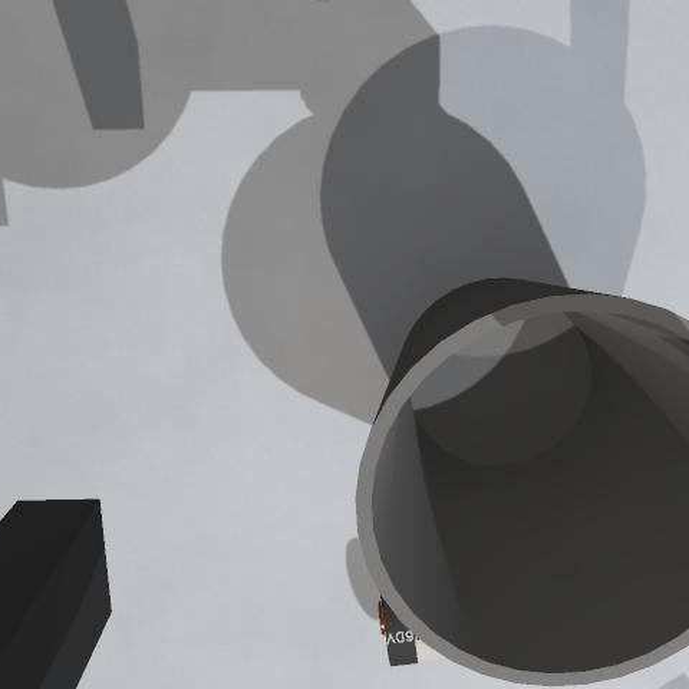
[request] Tell me if the tool tip is pointed at the cup with no more than 22 mm of miss.
(A) No
(B) Yes
[reply] A
[request] Should the TCP slide left or right to align with the point at (447, 236)?
(A) right
(B) left
[reply] A
[request] My fingers need to get to the point at (112, 50). Left or right, up or down, forward or back, by how much each?
(A) left by 71 mm, up by 78 mm, forward by 108 mm
(B) left by 71 mm, down by 78 mm, forward by 108 mm
(C) right by 71 mm, down by 78 mm, forward by 108 mm
(D) right by 71 mm, up by 78 mm, forward by 108 mm
[reply] A
[request] How deep is the cup relative to the fingertips, in the gripper's pointing direction?
(A) 87 mm
(B) 47 mm
[reply] A
[request] Estimate how far the point at (359, 409) sits to the left or right of the gripper tips. Report lengths in mm.
[reply] Left by 10 mm.
[request] From where this photo was taken, how far away is the point at (447, 236)?
(A) 220 mm
(B) 48 mm
(C) 103 mm
(D) 468 mm
[reply] A
